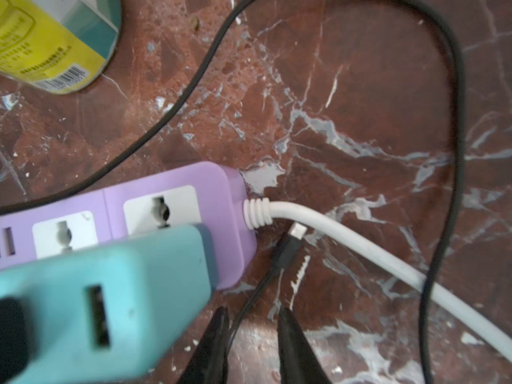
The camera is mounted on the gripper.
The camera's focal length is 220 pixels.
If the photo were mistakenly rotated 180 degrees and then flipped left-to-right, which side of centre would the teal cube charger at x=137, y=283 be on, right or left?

left

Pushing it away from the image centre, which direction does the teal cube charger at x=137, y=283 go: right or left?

left

